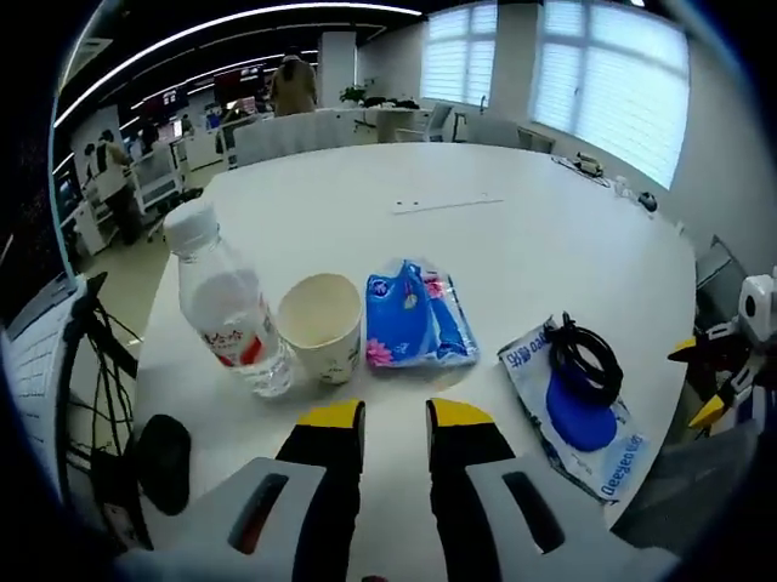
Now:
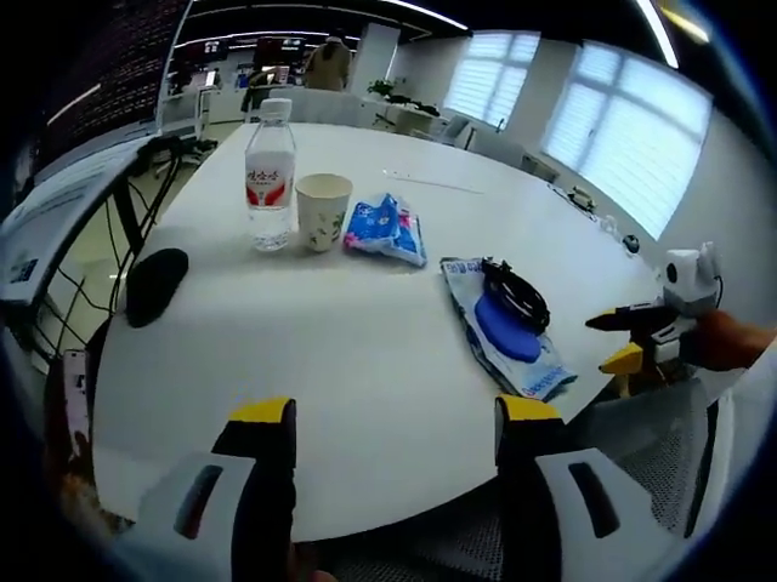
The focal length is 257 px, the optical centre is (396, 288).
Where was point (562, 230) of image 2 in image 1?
[592, 219]
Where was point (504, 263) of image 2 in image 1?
[566, 318]
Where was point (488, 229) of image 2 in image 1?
[528, 257]
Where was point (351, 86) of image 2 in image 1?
[322, 100]
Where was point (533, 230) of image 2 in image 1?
[569, 235]
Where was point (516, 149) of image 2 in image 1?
[508, 126]
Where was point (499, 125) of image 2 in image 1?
[482, 103]
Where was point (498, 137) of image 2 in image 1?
[485, 117]
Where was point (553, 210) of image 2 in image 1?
[567, 190]
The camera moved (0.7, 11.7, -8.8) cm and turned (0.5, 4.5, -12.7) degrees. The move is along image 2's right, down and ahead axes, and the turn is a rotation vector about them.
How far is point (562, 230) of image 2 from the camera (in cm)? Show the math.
Match in image 1: (592, 219)
Lens distortion: too large to triangulate
Estimated depth ≈ 69.2 cm
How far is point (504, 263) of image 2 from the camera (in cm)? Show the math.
Match in image 1: (566, 318)
Lens distortion: too large to triangulate
Estimated depth ≈ 35.4 cm
